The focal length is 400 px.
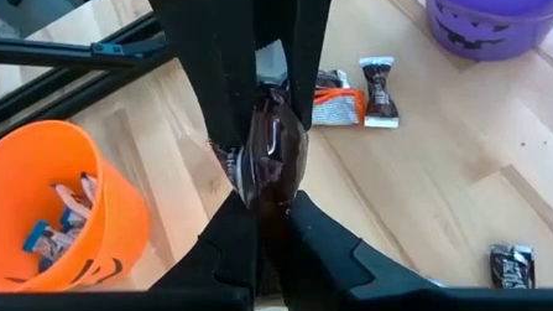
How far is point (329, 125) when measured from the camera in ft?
1.343

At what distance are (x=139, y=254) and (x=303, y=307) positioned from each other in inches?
13.73

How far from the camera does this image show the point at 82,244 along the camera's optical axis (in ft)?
0.953

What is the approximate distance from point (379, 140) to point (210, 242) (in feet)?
1.110

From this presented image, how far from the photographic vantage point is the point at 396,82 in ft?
1.357

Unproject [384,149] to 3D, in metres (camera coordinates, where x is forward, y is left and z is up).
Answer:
(0.388, -0.100, 0.006)

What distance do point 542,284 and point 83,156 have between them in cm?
39.9

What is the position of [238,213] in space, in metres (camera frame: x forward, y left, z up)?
(0.088, 0.008, -0.013)

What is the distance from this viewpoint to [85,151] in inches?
14.33

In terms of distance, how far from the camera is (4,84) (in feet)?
1.768

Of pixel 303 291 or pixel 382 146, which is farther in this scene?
pixel 382 146

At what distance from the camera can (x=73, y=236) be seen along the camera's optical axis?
392 mm

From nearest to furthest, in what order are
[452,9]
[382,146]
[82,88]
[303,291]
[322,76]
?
[303,291], [452,9], [382,146], [322,76], [82,88]

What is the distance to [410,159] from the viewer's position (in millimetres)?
380

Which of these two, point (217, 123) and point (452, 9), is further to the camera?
point (452, 9)

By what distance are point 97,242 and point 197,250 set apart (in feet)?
0.880

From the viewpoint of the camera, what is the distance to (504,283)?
0.316 metres

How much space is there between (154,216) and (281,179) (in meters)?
0.348

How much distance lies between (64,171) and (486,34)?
41.4 cm

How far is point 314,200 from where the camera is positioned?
0.383 m

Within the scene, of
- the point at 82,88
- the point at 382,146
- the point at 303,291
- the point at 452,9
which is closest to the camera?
the point at 303,291

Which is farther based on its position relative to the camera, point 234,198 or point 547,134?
point 547,134

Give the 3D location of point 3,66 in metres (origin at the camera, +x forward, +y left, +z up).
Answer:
(0.559, 0.408, 0.133)
